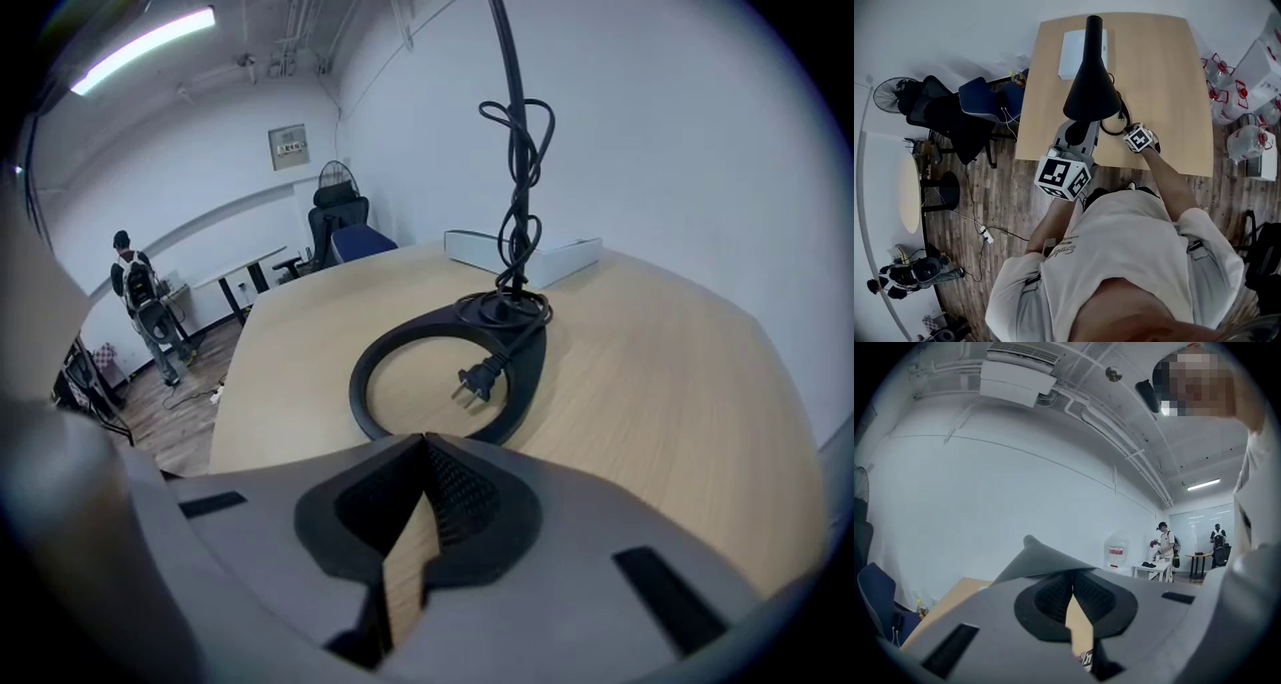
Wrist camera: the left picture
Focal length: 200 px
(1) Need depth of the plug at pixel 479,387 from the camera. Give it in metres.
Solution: 0.137 m.
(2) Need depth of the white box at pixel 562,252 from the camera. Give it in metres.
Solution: 0.273 m.
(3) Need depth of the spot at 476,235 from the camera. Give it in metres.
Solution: 0.349 m.
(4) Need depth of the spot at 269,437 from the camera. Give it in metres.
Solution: 0.129 m.
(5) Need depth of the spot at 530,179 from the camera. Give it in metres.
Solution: 0.131 m.
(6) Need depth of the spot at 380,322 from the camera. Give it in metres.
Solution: 0.250 m.
